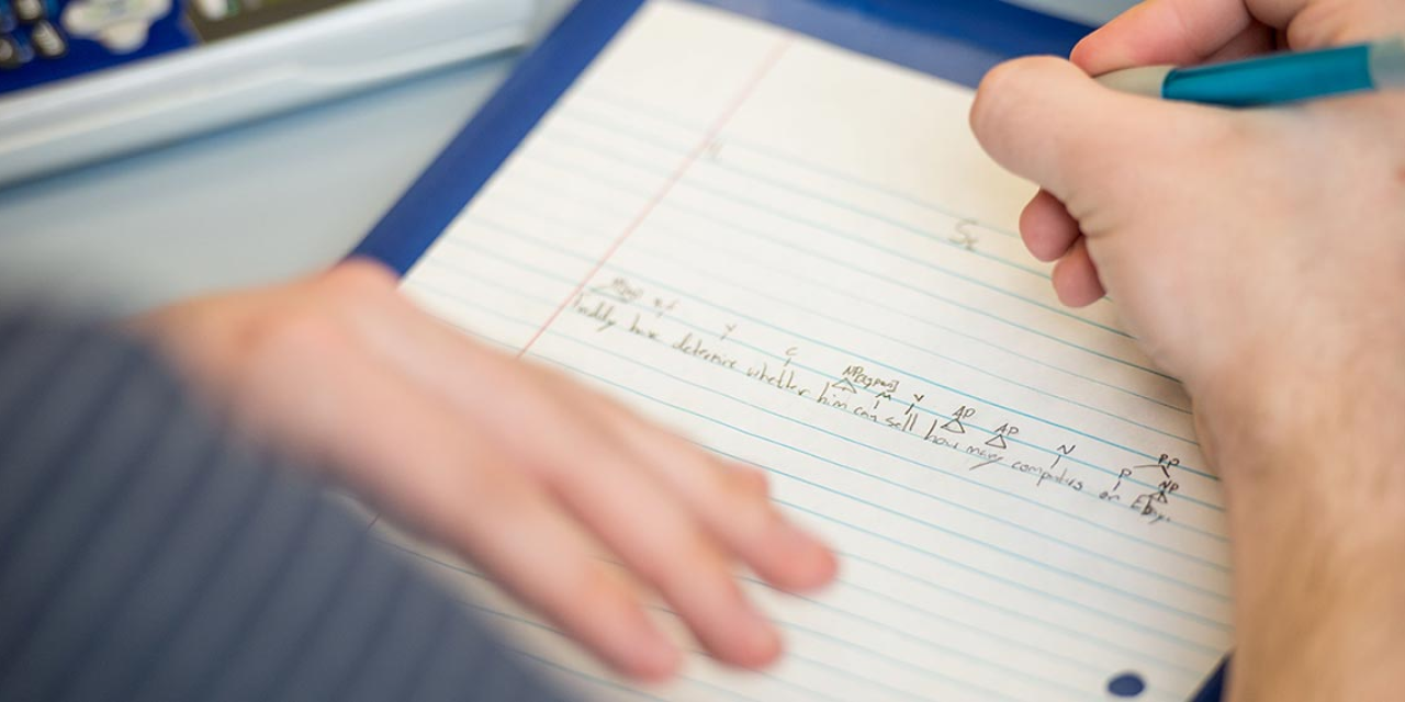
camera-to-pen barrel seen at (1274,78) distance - 0.44 m
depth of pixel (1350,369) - 0.42 m
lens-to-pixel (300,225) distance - 0.52 m
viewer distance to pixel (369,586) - 0.32 m
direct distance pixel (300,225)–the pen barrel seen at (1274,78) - 0.27 m
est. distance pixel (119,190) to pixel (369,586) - 0.25 m
